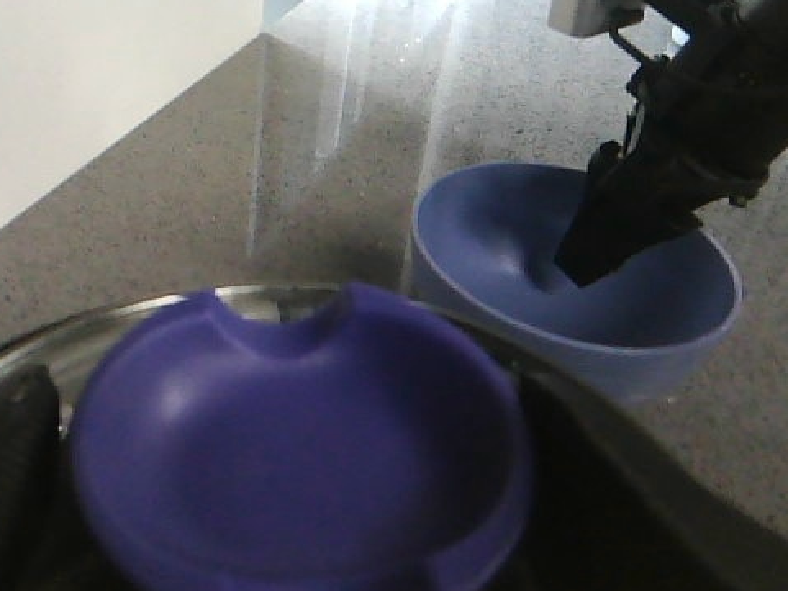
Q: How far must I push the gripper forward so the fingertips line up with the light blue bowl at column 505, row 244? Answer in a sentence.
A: Depth-wise, along the approach, the light blue bowl at column 505, row 244 lies in front of the fingers by 31.6 cm.
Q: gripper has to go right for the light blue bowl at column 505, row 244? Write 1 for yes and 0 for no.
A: 1
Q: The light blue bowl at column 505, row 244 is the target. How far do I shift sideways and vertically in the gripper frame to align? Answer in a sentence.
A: Aligning the claw with the light blue bowl at column 505, row 244 in the gripper's own frame takes 12.5 cm right and 11.2 cm down.
